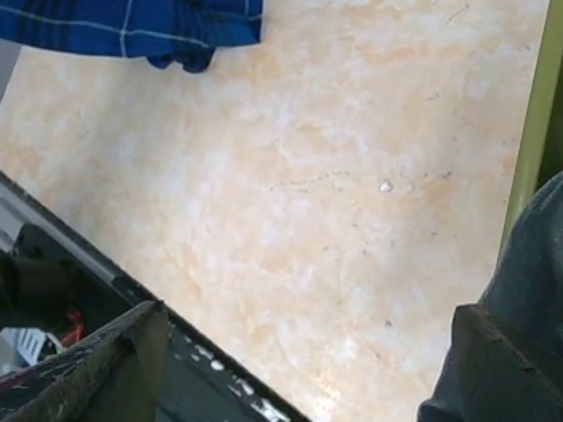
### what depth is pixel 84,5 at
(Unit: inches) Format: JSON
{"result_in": 21}

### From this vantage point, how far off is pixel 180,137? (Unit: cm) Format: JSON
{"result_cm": 55}

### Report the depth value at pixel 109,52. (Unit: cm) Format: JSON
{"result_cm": 54}

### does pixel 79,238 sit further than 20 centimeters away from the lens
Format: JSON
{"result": true}

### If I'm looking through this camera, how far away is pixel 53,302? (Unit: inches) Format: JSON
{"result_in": 22}

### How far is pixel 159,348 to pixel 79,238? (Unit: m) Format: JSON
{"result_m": 0.50}

